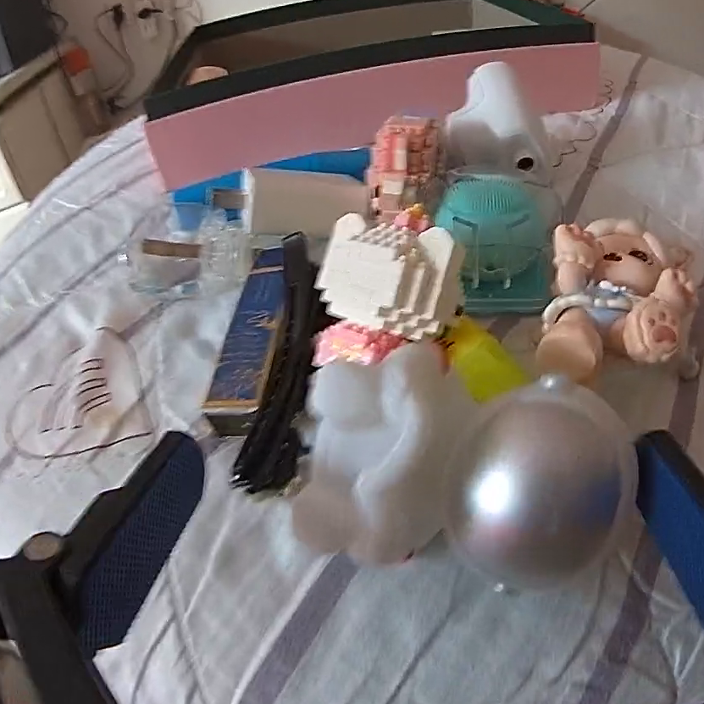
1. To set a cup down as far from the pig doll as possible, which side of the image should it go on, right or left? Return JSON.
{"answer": "left"}
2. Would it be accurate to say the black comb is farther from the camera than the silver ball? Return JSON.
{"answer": "yes"}
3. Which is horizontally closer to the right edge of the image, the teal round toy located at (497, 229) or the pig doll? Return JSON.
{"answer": "the pig doll"}
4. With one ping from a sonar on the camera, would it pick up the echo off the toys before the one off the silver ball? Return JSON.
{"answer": "no"}
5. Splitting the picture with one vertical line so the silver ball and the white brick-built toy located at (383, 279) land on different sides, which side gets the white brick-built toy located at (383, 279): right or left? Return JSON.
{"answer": "left"}
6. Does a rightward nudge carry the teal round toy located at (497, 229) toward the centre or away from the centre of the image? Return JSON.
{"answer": "away from the centre"}
